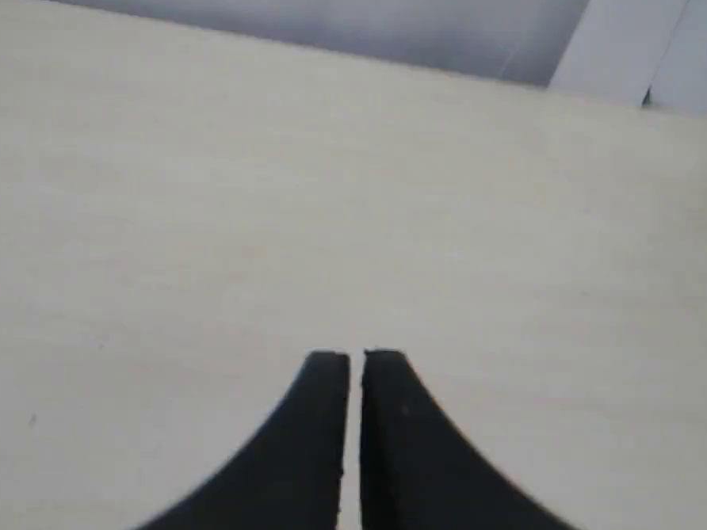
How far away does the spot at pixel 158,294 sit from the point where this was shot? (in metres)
0.369 metres
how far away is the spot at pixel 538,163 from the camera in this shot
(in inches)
23.0 inches
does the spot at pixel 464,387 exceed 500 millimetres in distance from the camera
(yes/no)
no
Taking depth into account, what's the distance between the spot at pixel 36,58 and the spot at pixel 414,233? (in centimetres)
32.1 centimetres
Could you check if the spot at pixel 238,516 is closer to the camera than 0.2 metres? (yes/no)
yes
